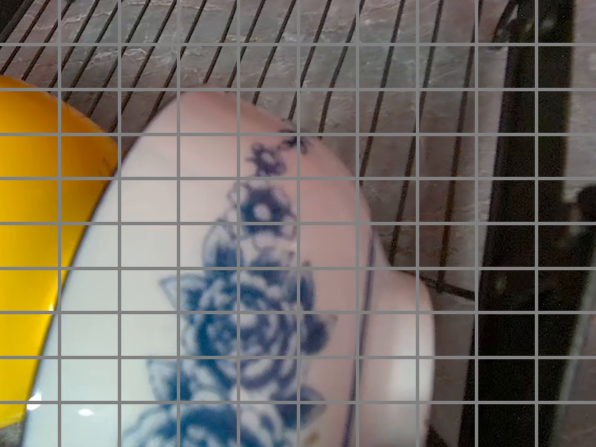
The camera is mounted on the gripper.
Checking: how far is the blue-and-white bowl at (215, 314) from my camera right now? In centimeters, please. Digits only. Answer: 5.6
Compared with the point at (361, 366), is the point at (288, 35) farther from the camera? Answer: Yes.
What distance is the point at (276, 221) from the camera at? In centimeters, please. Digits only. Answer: 6.3
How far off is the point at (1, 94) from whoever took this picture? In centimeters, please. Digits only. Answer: 10.4
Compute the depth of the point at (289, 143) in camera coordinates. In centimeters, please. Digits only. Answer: 7.4
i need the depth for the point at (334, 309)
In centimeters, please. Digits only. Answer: 6.5
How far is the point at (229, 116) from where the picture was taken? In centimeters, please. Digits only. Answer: 7.2
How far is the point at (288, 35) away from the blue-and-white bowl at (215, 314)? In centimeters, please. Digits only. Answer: 20.1
